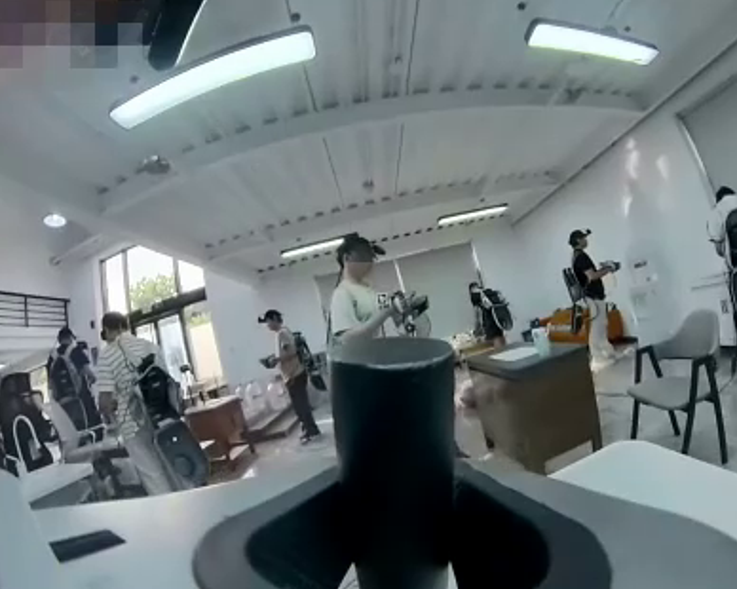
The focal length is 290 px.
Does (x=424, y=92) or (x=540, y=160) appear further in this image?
(x=540, y=160)

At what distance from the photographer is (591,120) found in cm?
258.5

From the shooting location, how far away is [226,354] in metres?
5.475

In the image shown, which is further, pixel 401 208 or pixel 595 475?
pixel 401 208

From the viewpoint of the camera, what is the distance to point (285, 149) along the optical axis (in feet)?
8.502

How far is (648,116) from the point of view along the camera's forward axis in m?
2.134

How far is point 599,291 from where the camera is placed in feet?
9.171

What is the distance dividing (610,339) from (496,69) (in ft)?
12.536

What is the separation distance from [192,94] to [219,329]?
5.015 m

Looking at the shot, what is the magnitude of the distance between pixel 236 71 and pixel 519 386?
2212 mm

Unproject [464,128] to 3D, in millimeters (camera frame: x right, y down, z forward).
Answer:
(957, -1768, 2728)

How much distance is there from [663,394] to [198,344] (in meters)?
6.901

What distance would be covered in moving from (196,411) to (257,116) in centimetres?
317.4

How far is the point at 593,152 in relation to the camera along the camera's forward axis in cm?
301.2

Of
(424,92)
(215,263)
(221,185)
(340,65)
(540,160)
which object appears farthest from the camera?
(215,263)

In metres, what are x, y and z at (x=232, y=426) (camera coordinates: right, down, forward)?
(-1.792, 1.658, 3.391)

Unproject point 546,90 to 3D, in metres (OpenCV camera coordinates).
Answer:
(1.584, -1.972, 2.115)

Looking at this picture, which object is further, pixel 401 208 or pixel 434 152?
pixel 401 208

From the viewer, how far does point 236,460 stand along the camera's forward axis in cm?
311.2

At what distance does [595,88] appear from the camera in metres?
2.057

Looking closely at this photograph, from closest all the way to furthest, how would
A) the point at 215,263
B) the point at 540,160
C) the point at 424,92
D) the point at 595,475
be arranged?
the point at 595,475
the point at 424,92
the point at 540,160
the point at 215,263

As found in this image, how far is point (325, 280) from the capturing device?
5545 mm

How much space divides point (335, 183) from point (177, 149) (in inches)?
70.10
